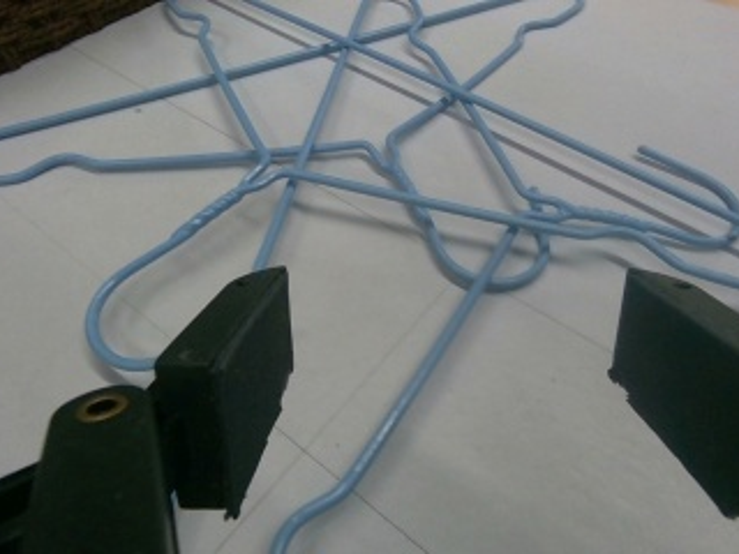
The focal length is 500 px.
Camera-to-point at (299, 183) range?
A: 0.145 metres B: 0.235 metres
B
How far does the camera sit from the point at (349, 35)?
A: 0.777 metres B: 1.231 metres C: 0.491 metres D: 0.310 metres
D
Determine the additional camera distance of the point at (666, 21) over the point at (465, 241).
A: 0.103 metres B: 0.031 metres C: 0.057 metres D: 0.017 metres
A
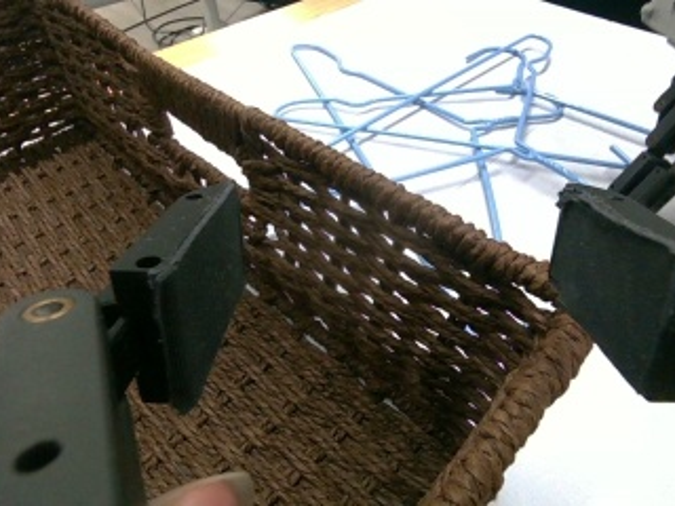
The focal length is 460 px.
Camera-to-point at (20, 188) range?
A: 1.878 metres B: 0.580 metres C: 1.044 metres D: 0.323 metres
D
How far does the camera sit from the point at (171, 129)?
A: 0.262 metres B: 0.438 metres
A
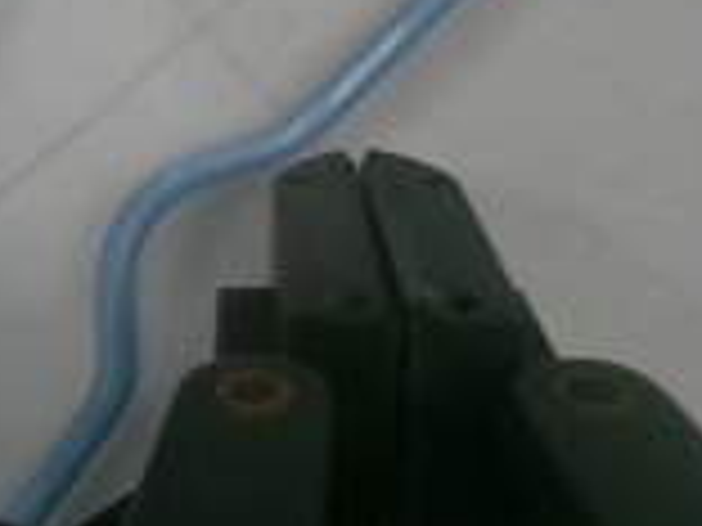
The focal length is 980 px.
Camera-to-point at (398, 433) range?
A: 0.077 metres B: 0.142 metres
A
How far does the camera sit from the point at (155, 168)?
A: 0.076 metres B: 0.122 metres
B
